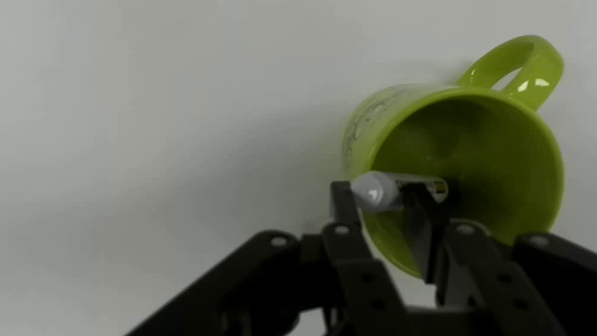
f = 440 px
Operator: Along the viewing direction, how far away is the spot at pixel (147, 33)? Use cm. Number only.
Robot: 26.1
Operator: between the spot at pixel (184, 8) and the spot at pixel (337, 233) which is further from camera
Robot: spot at pixel (184, 8)
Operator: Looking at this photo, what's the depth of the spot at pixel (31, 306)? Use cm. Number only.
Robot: 30.3
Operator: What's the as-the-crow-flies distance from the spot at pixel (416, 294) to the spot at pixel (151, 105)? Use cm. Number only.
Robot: 21.5
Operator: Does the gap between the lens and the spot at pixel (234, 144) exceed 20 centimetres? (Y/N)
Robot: Y
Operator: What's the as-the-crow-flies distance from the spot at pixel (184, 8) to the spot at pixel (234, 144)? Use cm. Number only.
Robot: 8.6
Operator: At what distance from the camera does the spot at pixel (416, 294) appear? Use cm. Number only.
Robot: 30.1
